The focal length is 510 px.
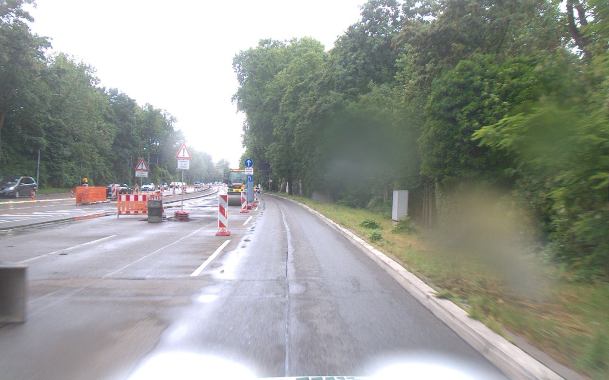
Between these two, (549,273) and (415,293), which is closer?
(415,293)

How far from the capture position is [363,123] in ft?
120

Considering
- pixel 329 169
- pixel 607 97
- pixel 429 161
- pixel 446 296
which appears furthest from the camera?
pixel 329 169

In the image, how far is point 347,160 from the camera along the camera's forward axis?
34529mm

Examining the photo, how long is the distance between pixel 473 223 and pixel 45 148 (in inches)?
1889

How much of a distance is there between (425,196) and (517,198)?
8601 millimetres

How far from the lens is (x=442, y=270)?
8.07 meters

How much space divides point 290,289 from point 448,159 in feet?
29.5

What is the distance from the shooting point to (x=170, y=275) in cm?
874

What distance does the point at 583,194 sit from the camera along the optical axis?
33.0ft

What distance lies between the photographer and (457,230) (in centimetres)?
1631

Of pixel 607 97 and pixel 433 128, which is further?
pixel 433 128

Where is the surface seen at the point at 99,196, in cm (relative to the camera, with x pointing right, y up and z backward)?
(-1442, -64, -3520)

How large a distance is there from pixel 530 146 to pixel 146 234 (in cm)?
1181

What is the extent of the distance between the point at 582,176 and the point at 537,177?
4.81 metres

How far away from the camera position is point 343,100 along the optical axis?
4341 cm

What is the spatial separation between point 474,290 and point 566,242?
14.1ft

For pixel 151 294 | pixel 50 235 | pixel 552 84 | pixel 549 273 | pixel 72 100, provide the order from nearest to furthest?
pixel 151 294
pixel 549 273
pixel 552 84
pixel 50 235
pixel 72 100

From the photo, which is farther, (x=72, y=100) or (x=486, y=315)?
(x=72, y=100)

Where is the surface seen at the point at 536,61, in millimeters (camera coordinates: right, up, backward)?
(6486, 3424, -14629)

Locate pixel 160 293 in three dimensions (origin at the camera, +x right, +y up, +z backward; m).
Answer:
(-2.13, -1.45, -7.28)

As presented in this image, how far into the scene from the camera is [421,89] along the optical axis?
21.8 meters

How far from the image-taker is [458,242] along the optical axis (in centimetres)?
1438
